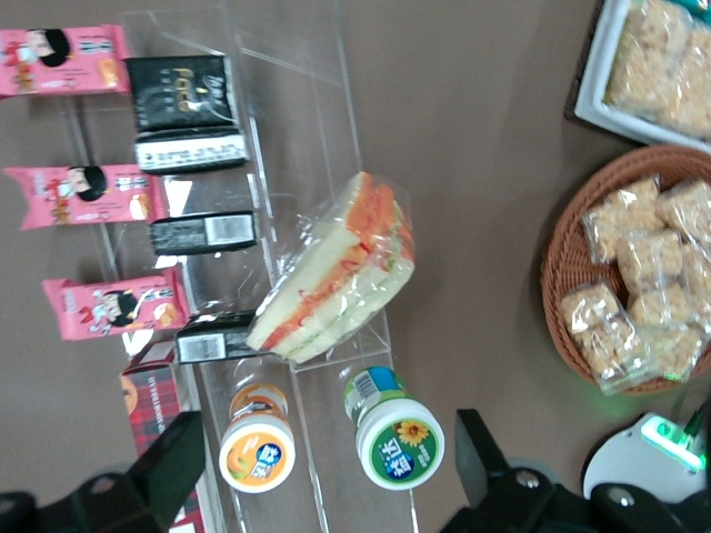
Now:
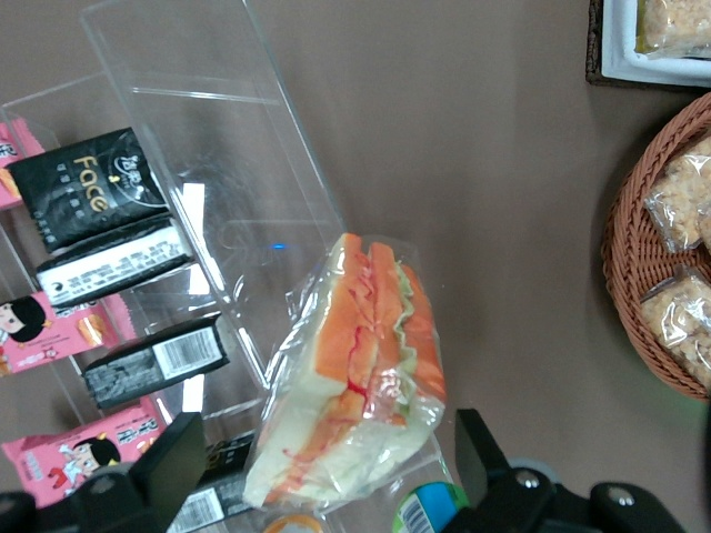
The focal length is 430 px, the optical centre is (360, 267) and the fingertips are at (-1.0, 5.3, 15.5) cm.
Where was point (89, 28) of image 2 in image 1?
out of view
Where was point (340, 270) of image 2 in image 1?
[359, 189]
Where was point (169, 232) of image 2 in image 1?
[237, 138]
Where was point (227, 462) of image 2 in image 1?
[234, 321]
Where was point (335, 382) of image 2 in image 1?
[355, 236]
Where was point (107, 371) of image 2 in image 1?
[168, 228]
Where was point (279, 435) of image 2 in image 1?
[300, 278]
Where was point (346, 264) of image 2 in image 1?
[362, 187]
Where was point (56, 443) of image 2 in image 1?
[91, 288]
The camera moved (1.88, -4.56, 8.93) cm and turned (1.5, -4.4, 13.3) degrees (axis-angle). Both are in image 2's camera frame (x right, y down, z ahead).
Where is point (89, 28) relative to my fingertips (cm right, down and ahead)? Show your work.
Match in image 1: out of view, so can't triangulate
Depth by eye ≈ 21.0 cm
Right of the camera ≈ -13.4 cm
Down from the camera ≈ -11.9 cm
From the fingertips = (right, down, depth) − fingertips = (-13.4, -11.9, 21.0) − (-1.0, 5.3, 15.5) = (-12.4, -17.2, 5.5) cm
Between the fingers? no
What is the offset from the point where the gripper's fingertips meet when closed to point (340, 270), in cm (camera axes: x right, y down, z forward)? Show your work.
Match in image 1: (359, 189)
Lens distortion: small
Without the rotation = (359, 189) rotated by (-1.5, 4.4, -13.3) degrees = (375, 199)
Parallax in y = 199 − 270 = -71 px
Pixels from centre = 199 − 267 = -68 px
Depth = (focal length × move down − pixels from centre × move ahead) ÷ parallax = (430 × (-4.56) − (-68) × 8.93) ÷ (-71) = (-1960.8 − (-607.24)) ÷ (-71) = -1353.56 ÷ (-71) = 19.1 cm
Right of the camera = (x − centre x) × depth ÷ focal length = (340 − 360) × 19.1 ÷ 430 = -0.9 cm
Down from the camera = (y − centre y) × depth ÷ focal length = (270 − 267) × 19.1 ÷ 430 = 0.1 cm
From the fingertips = (right, down, depth) − fingertips = (-0.9, 0.1, 19.1) − (-1.0, 5.3, 15.5) = (0.1, -5.2, 3.6) cm
Between the fingers? no
